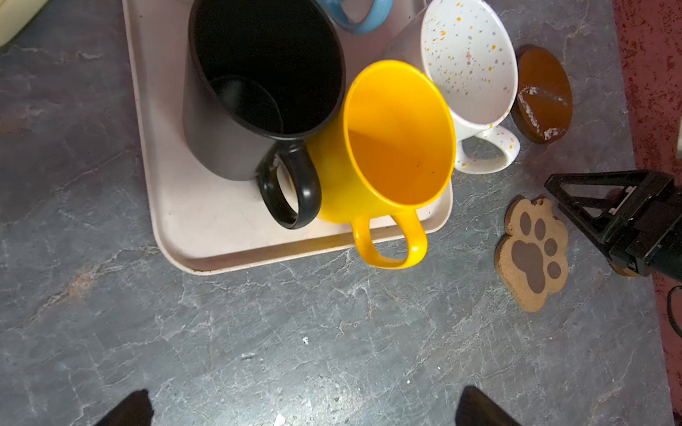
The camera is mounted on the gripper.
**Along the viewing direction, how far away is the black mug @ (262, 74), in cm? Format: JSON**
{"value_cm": 23.2}

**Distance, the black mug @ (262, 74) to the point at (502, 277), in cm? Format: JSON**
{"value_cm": 31.6}

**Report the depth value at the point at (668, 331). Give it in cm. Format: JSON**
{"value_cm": 58.1}

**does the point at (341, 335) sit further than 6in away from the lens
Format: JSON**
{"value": true}

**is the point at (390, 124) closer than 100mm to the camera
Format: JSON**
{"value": false}

